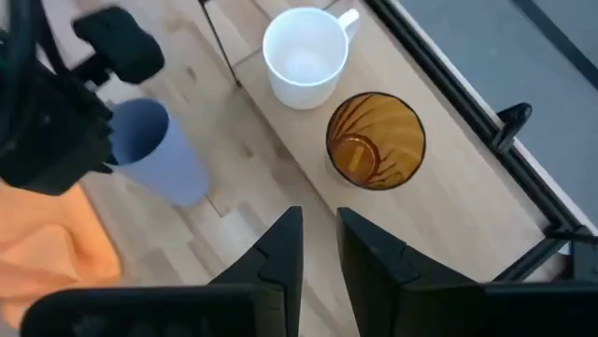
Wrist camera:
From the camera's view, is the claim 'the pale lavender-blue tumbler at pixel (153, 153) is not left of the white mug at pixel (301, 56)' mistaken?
yes
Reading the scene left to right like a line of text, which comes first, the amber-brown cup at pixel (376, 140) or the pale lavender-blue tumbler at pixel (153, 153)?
the pale lavender-blue tumbler
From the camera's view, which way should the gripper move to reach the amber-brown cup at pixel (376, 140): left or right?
right
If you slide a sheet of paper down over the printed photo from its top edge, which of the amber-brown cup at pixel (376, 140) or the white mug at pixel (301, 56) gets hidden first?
the white mug
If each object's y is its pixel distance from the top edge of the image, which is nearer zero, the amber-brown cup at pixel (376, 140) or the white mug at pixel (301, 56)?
the white mug
